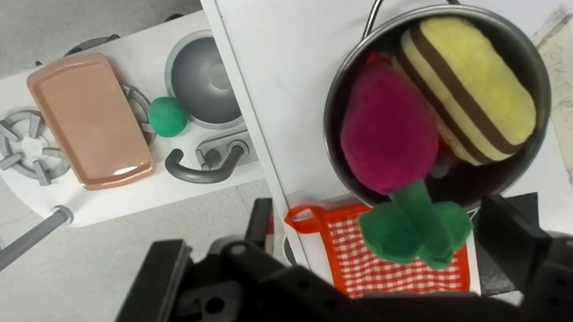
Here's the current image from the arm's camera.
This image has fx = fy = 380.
<question>Would the part of the steel pot located at column 471, row 182 be in the half of this photo touching the neighbouring image if the neighbour went on the right?</question>
<answer>yes</answer>
<question>If one sentence says the steel pot located at column 471, row 182 is not left of centre and another says the steel pot located at column 471, row 182 is not right of centre, which sentence is wrong, the first or the second?</question>
<answer>the second</answer>
